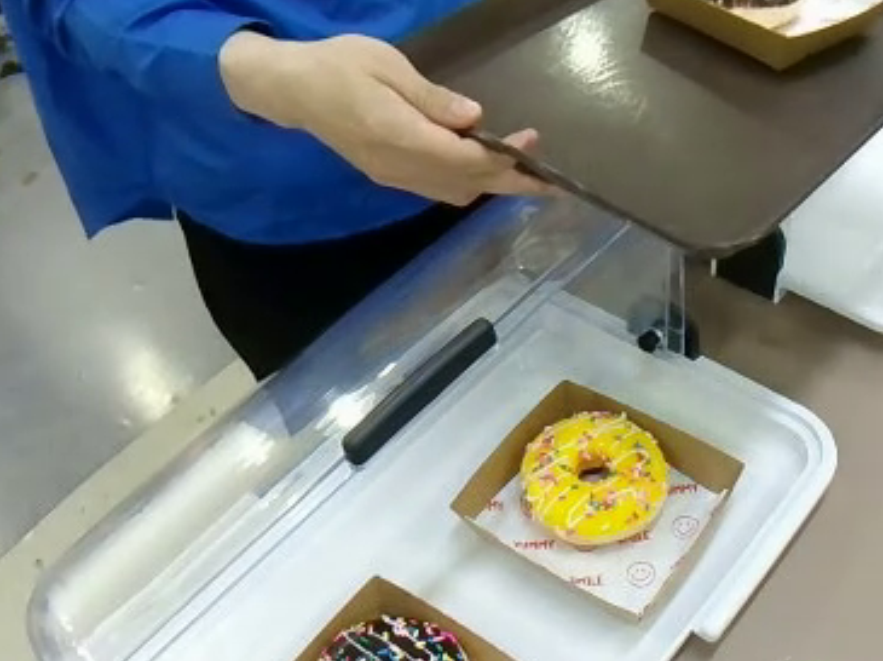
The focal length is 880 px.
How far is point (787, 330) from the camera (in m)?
0.649
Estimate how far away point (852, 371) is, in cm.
61.8
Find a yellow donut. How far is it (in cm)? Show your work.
Pixel: (593, 470)
Endpoints: (523, 479), (666, 479)
Span in pixels = 666 - 523 = 143 px
Real span: about 9.0 cm
Distance from the camera = focal length * real span / span in pixels = 880 * 9.0 / 143 = 55.4 cm
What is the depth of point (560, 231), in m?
0.467
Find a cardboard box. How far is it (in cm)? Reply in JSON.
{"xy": [772, 47], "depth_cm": 48.6}
